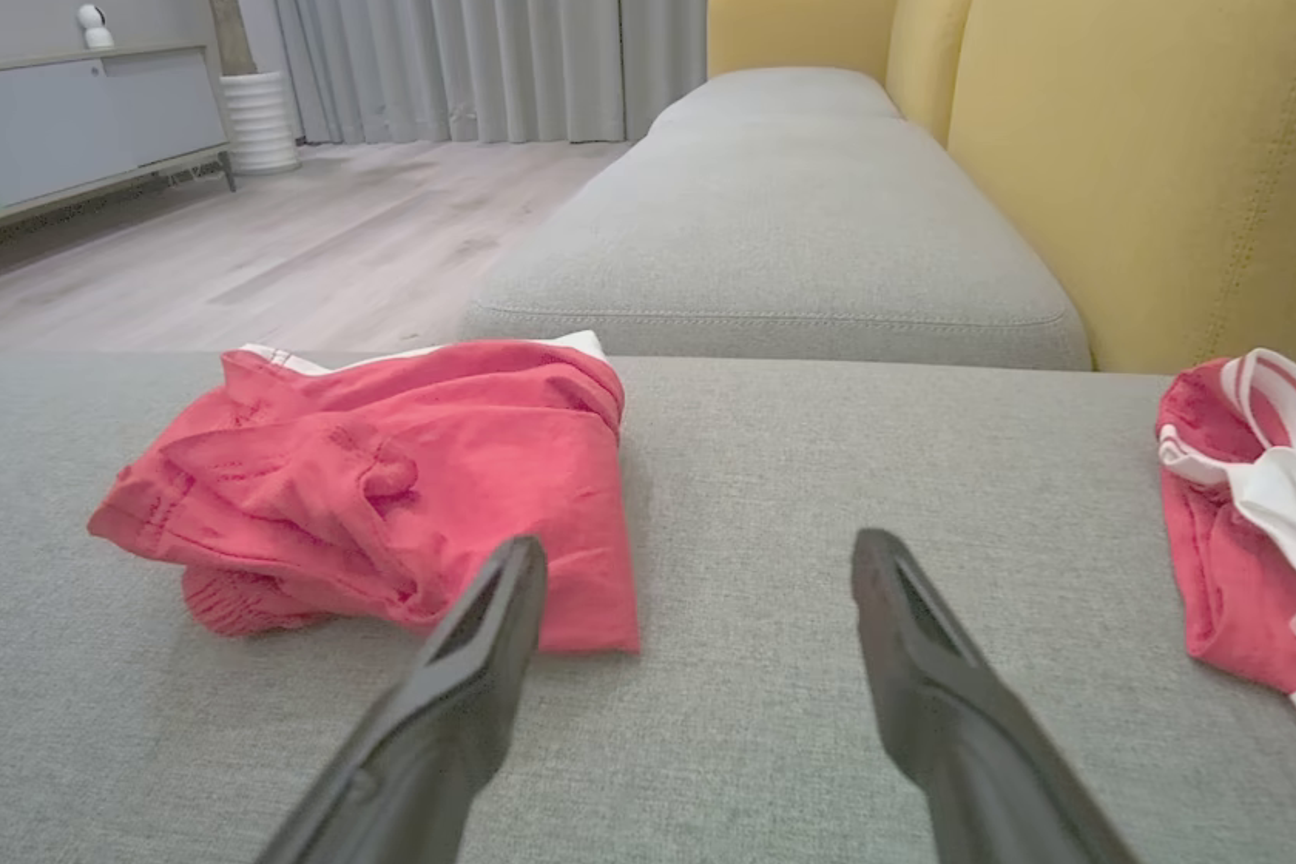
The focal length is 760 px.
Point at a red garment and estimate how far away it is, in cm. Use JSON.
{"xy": [334, 486], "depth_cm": 21.9}
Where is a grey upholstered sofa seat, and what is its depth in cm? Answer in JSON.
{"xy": [786, 232], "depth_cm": 72.0}
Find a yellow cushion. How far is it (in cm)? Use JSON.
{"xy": [915, 82], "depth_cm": 170.4}
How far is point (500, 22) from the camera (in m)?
3.467
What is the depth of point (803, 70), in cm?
246.7
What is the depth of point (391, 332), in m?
1.559
